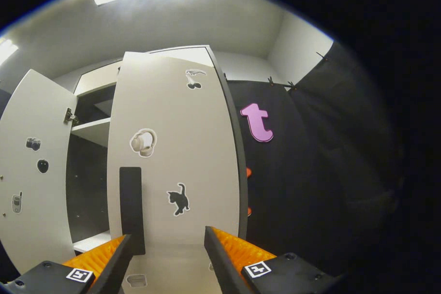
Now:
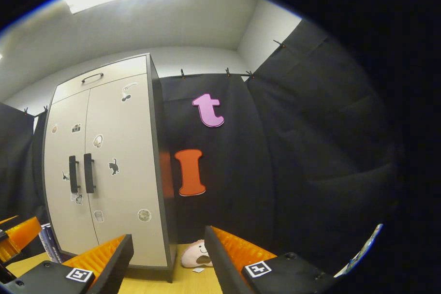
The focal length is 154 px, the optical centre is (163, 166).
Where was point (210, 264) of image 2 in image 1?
hidden
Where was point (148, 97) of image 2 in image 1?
[222, 92]
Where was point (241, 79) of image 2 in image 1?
[284, 90]
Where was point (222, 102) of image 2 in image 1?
[270, 114]
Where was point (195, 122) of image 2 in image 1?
[244, 135]
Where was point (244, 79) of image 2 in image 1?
[287, 90]
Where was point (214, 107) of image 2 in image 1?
[263, 119]
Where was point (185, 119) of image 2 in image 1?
hidden
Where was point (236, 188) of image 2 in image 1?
[282, 211]
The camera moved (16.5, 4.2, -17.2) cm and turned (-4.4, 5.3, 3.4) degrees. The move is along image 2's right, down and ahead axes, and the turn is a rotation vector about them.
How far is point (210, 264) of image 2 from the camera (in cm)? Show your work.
Match in image 1: hidden, so can't triangulate
Depth by eye ≈ 59.9 cm
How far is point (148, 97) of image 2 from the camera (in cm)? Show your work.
Match in image 1: (222, 92)
Lens distortion: too large to triangulate
Depth by eye ≈ 50.1 cm
